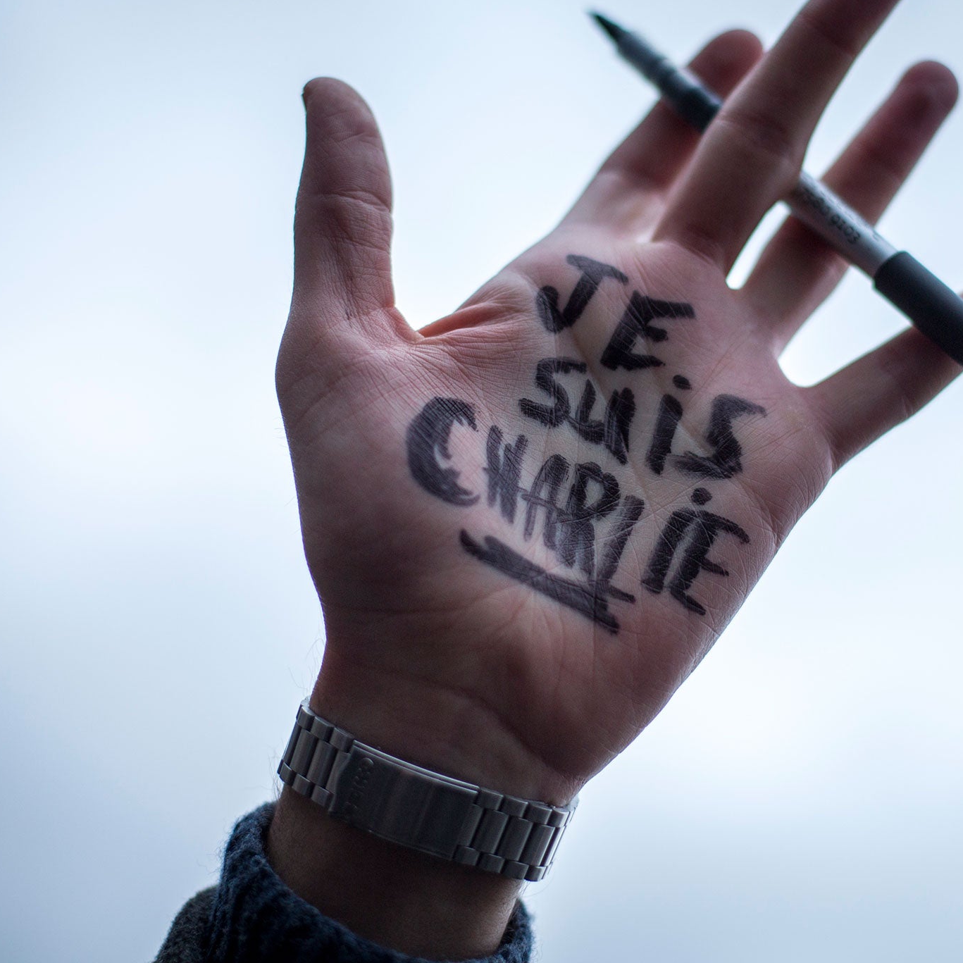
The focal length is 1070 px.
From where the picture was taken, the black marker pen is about 270 millimeters away.
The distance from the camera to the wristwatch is 194 millimeters.
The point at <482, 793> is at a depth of 197 millimeters.
